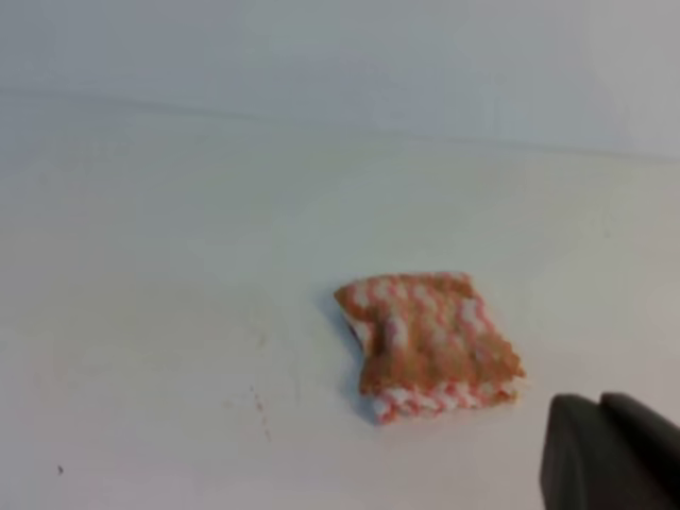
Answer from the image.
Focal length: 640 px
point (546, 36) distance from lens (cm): 52.9
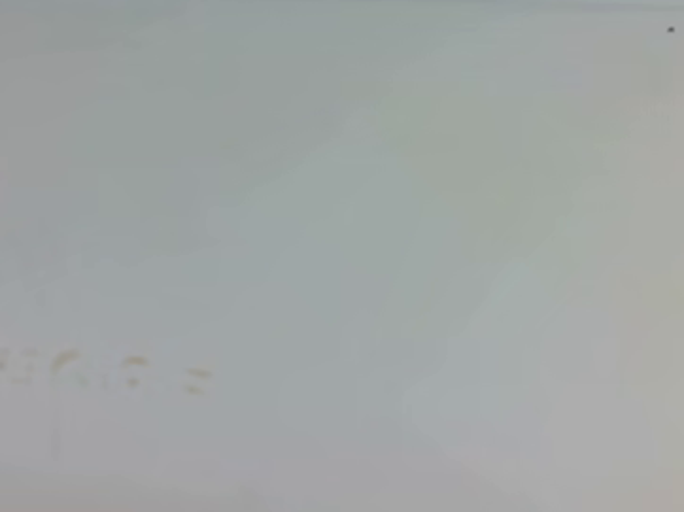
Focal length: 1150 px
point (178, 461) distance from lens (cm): 32.7
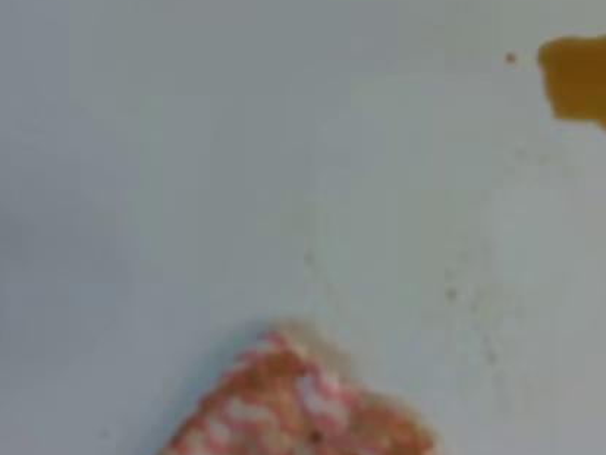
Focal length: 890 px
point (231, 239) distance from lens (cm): 42.3
